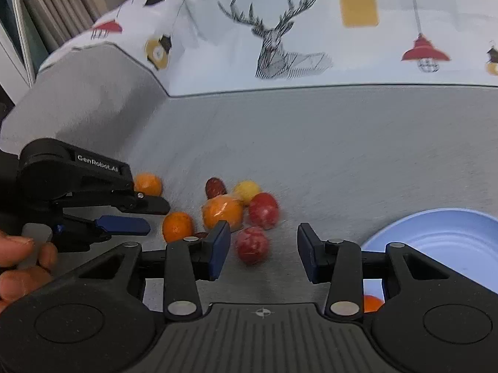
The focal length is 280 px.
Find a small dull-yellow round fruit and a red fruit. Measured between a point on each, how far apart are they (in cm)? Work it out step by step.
Small dull-yellow round fruit: at (244, 190), depth ≈ 27.4 cm
Red fruit: at (263, 210), depth ≈ 25.0 cm
Gap across the image ≈ 2.4 cm
Depth gap = 27.4 - 25.0 = 2.4 cm
Distance = √(gap across the image² + depth gap²) = √(2.4² + 2.4²) = 3.4 cm
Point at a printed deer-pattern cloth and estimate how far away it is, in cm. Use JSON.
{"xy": [363, 3], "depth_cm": 37.9}
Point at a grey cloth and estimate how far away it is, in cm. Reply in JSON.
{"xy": [349, 160], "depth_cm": 28.8}
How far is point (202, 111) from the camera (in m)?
0.409
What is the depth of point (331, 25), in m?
0.407
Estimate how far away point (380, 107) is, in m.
0.324
